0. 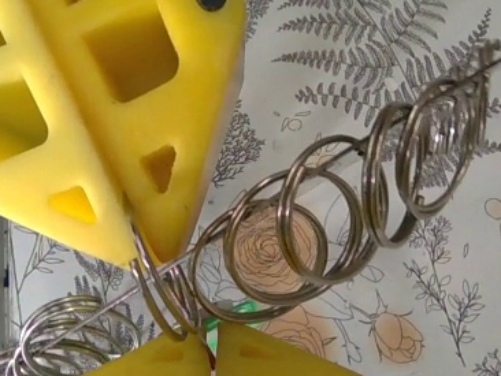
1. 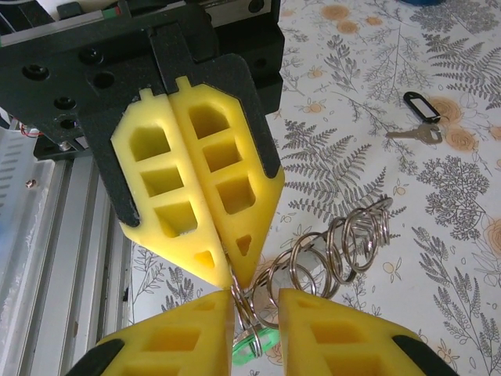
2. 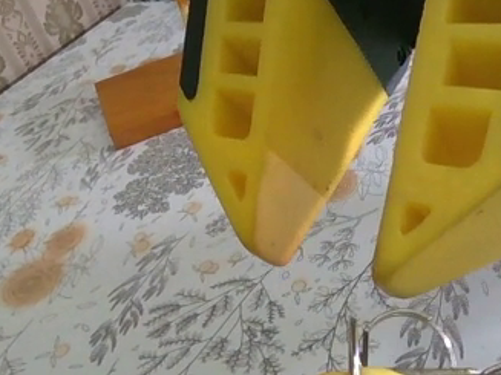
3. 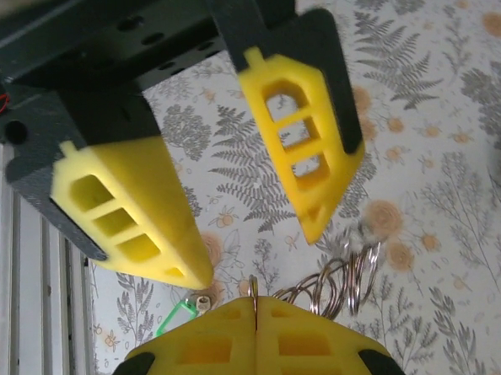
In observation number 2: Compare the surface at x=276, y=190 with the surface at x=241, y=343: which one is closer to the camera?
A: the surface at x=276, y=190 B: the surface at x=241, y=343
A
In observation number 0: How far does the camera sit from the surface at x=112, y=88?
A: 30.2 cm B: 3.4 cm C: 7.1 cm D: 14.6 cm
C
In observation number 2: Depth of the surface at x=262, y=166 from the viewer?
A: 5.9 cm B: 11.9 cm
B
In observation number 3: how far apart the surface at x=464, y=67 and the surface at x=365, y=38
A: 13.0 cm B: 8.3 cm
A
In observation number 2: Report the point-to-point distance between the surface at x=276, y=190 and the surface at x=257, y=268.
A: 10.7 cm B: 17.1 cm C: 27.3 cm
C
